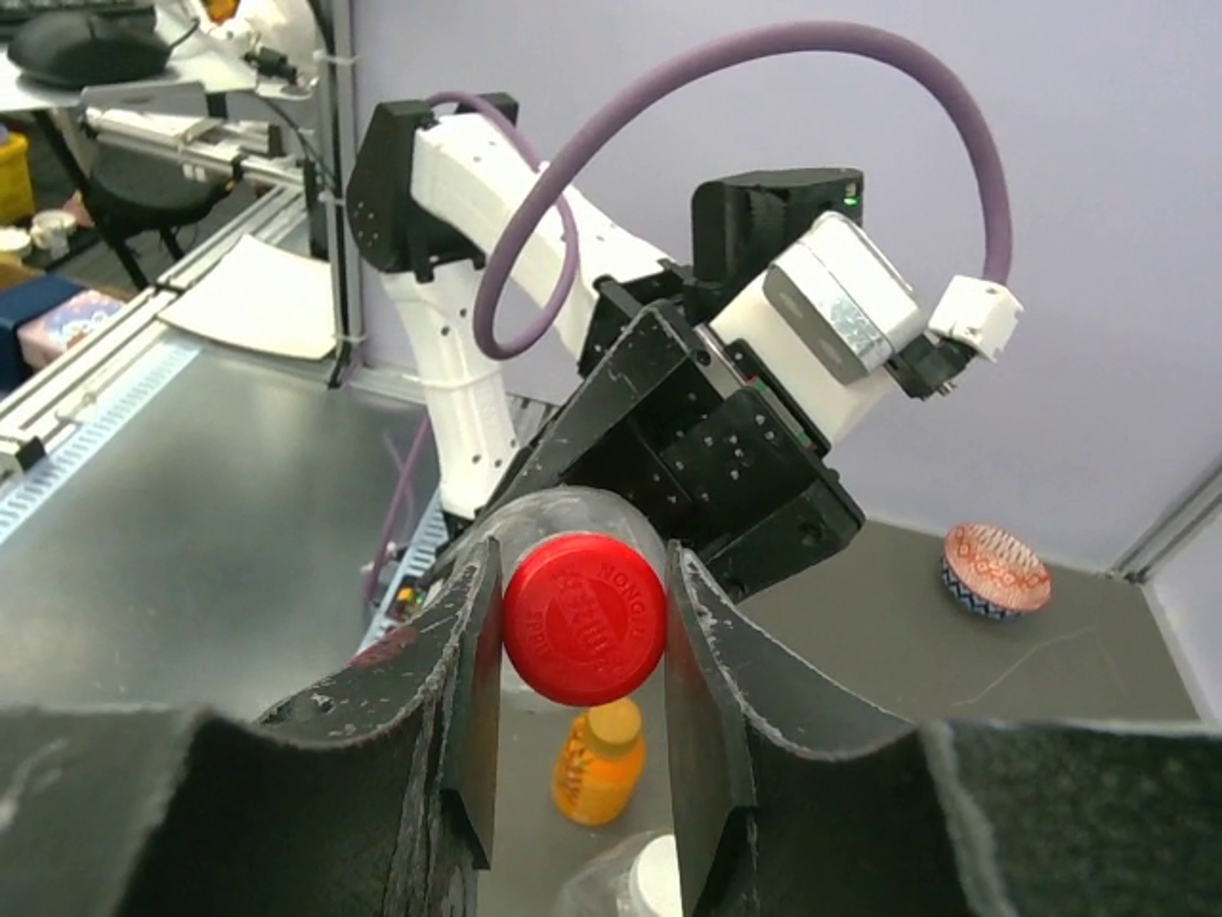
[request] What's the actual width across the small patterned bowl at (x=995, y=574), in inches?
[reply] ~4.5 in.
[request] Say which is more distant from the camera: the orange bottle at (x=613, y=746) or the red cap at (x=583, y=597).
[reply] The red cap.
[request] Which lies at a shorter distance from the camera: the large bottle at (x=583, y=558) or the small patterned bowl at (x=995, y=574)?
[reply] The large bottle.
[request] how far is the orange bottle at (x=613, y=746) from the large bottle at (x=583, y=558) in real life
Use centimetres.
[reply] ~8.9 cm.
